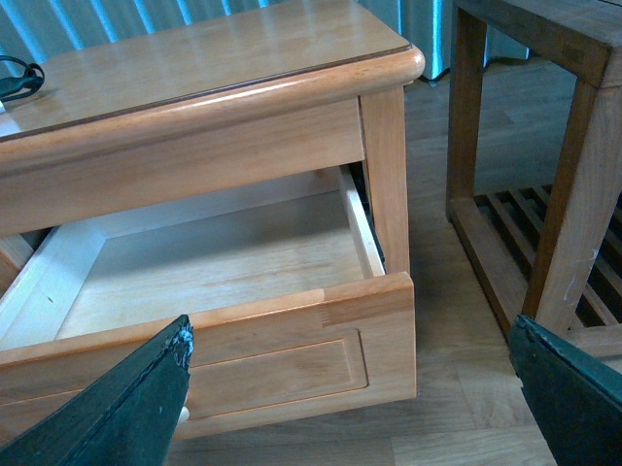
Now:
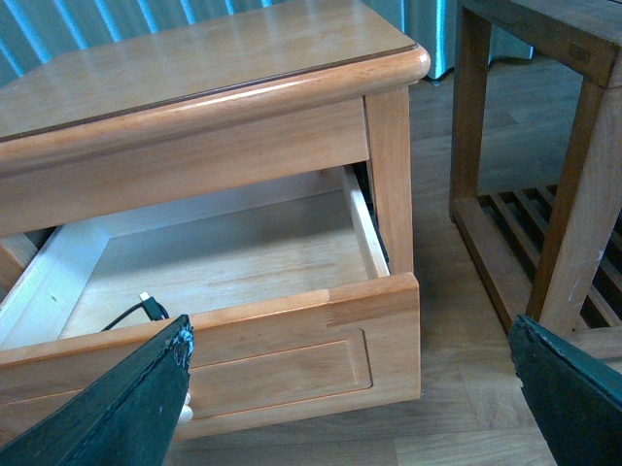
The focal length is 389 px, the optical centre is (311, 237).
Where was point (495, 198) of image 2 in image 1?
[491, 198]
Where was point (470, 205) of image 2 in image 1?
[467, 205]
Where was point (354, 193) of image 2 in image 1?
[350, 193]
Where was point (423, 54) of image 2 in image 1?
[417, 55]
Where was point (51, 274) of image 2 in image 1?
[47, 275]
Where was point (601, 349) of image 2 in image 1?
[596, 347]
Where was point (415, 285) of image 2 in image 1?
[410, 285]
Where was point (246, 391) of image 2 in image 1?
[242, 391]
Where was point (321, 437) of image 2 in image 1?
[318, 437]
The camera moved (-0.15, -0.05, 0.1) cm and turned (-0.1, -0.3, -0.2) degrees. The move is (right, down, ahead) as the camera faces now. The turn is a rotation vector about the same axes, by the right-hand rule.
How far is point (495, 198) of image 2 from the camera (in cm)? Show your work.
Match in image 1: (491, 198)
Lens distortion: small
Without the rotation = (491, 198) rotated by (0.1, 0.3, 0.2) degrees = (494, 198)
Shift in x = 494 - 495 = -1 px, too small to triangulate
Depth by eye ≈ 81.8 cm
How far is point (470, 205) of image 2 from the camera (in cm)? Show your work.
Match in image 1: (467, 205)
Lens distortion: small
Without the rotation = (467, 205) rotated by (0.1, 0.3, 0.2) degrees = (470, 205)
Shift in x = 470 - 470 = 0 px, too small to triangulate
Depth by eye ≈ 81.4 cm
